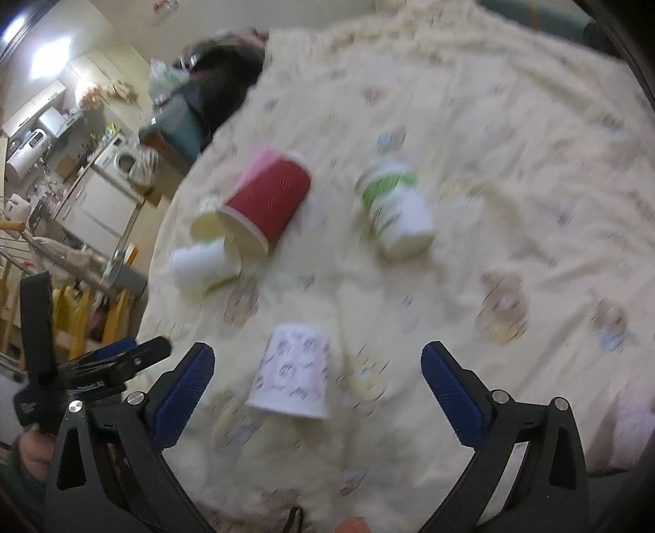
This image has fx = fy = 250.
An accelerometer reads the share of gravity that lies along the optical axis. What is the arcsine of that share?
52 deg.

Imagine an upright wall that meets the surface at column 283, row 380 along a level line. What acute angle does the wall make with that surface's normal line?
21 deg.

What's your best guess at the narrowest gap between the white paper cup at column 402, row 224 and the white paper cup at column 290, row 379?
98 mm.

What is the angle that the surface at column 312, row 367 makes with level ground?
55 deg.

